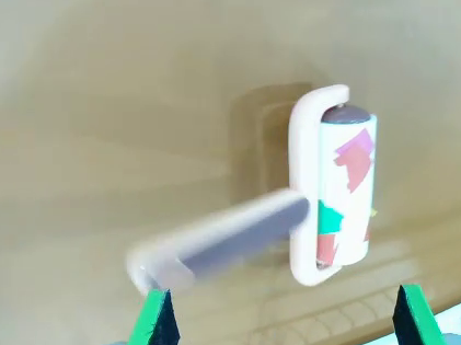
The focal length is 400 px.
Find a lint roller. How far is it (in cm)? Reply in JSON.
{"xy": [332, 133], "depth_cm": 22.6}
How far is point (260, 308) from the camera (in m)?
0.320
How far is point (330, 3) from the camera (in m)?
0.242
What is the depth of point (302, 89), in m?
0.259
